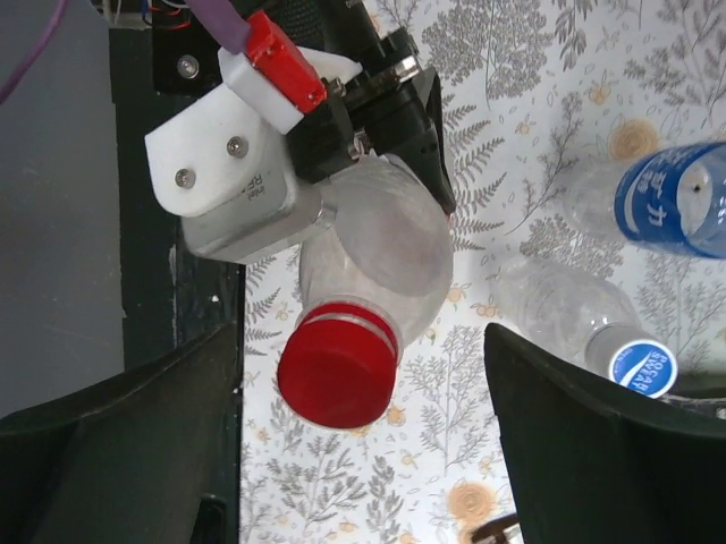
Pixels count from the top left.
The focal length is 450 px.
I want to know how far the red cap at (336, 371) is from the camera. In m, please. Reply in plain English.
The red cap at (336, 371) is at a depth of 0.115 m.
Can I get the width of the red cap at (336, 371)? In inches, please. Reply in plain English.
The breadth of the red cap at (336, 371) is about 1.2 in.
